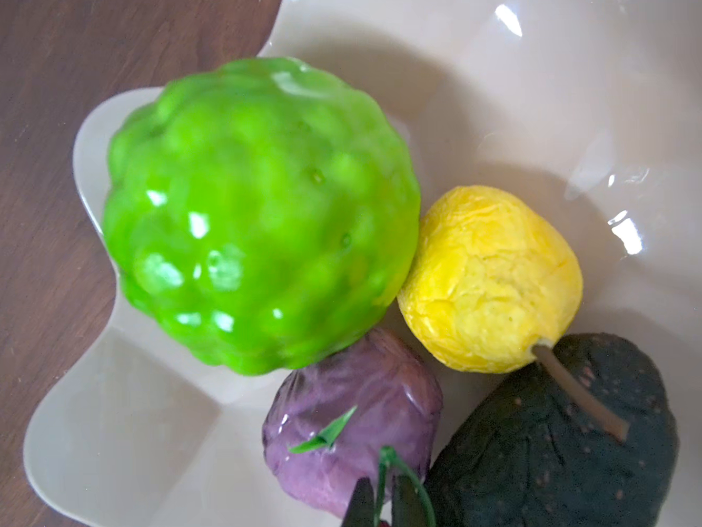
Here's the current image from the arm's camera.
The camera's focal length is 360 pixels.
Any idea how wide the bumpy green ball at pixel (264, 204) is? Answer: Just about 7.2 centimetres.
